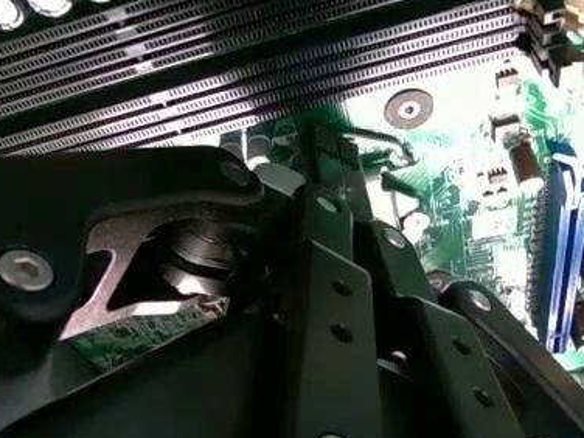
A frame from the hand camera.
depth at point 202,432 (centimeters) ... 6.9
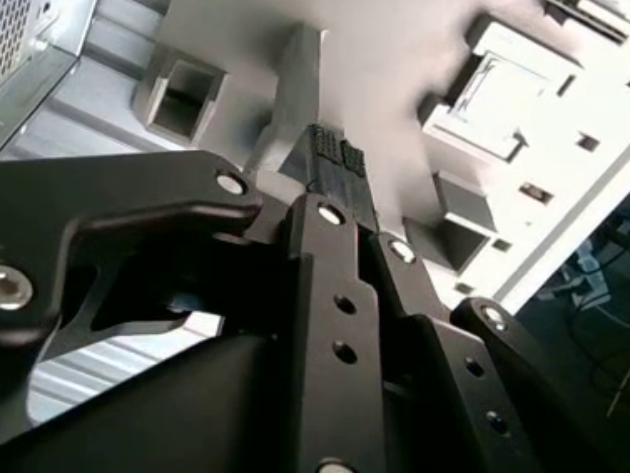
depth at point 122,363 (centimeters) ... 48.0
